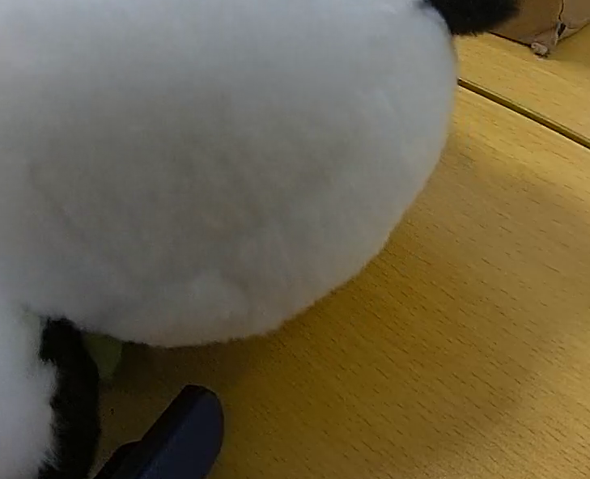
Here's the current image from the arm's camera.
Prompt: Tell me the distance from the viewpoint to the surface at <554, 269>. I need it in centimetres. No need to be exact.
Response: 13 cm

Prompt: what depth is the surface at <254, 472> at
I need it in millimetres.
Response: 114 mm

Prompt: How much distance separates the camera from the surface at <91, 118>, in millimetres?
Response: 60 mm

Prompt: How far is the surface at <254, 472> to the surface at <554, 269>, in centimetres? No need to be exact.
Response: 10 cm

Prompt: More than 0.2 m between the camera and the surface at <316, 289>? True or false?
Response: false

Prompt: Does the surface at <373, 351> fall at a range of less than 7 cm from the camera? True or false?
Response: false

